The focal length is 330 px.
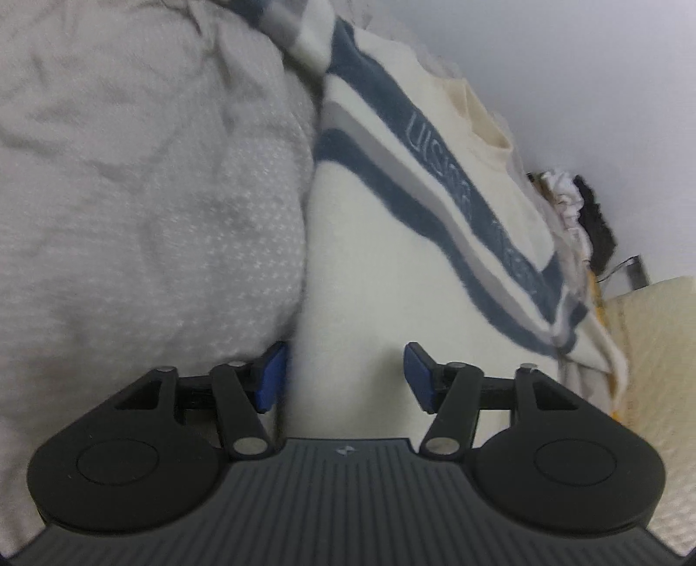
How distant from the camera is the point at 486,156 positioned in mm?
492

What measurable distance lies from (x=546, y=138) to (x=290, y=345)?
1.302 metres

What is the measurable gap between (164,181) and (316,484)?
0.478 ft

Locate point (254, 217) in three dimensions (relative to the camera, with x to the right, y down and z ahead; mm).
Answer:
(-45, -28, 147)

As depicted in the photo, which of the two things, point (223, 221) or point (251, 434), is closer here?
point (251, 434)

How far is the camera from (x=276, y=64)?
18.7cm

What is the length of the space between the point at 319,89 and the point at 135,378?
0.246m

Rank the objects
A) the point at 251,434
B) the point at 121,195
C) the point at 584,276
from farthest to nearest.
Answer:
the point at 584,276 → the point at 121,195 → the point at 251,434

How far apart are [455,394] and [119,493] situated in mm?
86

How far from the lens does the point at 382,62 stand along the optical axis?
29.8cm

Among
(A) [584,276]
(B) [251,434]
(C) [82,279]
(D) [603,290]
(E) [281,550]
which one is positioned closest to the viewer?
(E) [281,550]

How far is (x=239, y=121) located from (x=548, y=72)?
1.207 meters

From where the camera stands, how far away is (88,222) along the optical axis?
0.352 ft

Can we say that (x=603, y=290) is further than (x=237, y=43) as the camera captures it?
Yes

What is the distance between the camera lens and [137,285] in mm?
113

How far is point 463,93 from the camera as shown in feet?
1.436

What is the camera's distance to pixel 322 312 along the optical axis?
0.153 metres

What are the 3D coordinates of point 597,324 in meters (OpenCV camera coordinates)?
(0.541, 0.104, 0.541)

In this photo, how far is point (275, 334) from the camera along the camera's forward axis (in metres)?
0.142

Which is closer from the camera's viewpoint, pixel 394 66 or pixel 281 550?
pixel 281 550

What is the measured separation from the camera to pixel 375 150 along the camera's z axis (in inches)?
9.07

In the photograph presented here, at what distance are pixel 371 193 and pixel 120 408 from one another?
0.187m

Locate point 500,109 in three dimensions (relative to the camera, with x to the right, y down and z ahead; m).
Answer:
(0.572, -0.626, 1.002)
